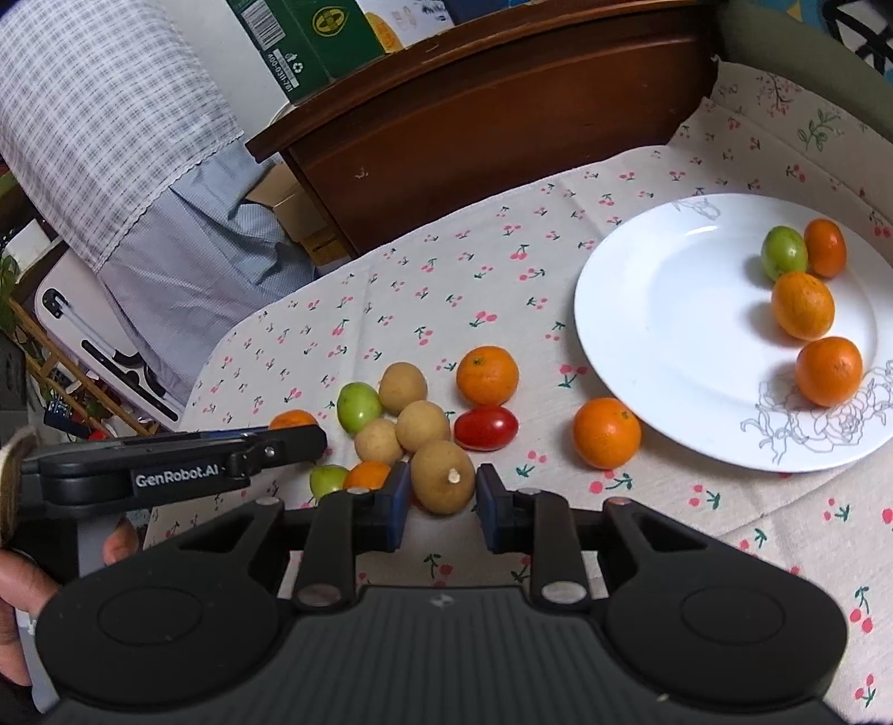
Query: Which side of the image would the green fruit at pixel x=358, y=399 move toward on its way to the white plate at pixel x=677, y=328, the left or the right? Return JSON.
Result: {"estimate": "right"}
Query: What is the camera-frame offset (left/right, up/down, forward/back) of the white plate at pixel x=677, y=328 relative to the red cherry tomato at pixel x=488, y=426? Use metres. Positive means right and up and forward. Return JSON.
Result: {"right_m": 0.098, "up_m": 0.047, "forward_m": -0.003}
Query: Does the red cherry tomato at pixel x=488, y=426 have a width smaller than 0.04 meters? Return JSON.
Result: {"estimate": true}
